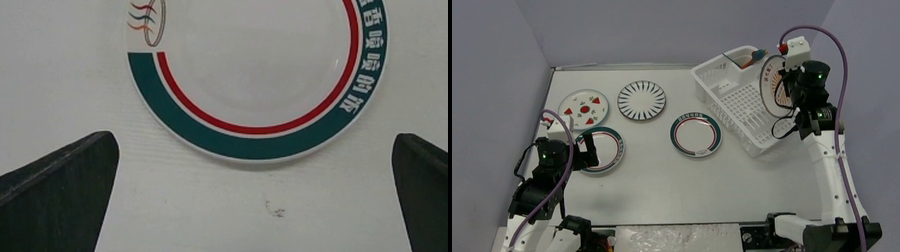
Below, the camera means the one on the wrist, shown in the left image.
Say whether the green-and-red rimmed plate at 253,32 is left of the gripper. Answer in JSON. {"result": true}
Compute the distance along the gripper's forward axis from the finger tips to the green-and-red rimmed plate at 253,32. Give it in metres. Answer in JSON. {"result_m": 0.189}
